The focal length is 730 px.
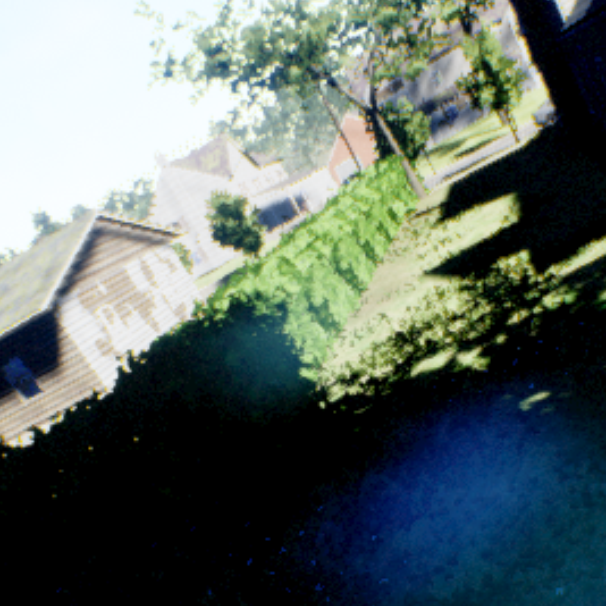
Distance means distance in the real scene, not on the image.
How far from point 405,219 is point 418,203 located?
14.7 feet

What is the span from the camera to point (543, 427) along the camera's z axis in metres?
7.58

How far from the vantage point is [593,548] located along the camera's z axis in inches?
208

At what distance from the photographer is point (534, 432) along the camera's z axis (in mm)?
7519

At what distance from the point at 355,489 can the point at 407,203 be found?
28.1 meters

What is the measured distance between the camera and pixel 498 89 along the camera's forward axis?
45.7 metres

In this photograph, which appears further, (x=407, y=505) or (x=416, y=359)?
(x=416, y=359)

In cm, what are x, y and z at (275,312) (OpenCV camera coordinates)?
(-45, 24, 1424)

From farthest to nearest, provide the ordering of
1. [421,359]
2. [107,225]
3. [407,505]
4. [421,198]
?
[421,198], [107,225], [421,359], [407,505]

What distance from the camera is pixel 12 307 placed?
25255mm

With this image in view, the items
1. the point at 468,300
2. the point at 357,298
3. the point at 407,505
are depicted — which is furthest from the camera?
the point at 357,298

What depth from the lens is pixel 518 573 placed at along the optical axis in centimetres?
549

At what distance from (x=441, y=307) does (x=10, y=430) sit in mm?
18240

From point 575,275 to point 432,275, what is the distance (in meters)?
7.68

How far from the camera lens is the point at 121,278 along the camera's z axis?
2947 cm

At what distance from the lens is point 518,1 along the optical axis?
77.9ft

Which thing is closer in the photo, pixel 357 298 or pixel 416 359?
pixel 416 359

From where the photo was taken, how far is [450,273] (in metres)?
17.5

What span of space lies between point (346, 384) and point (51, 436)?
5.44 metres

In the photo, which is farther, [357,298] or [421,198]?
[421,198]

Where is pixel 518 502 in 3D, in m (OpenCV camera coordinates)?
(1.99, 1.83, 6.30)

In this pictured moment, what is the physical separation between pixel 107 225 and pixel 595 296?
23971mm

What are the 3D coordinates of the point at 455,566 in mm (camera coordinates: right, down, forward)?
(1356, 2326, 6056)
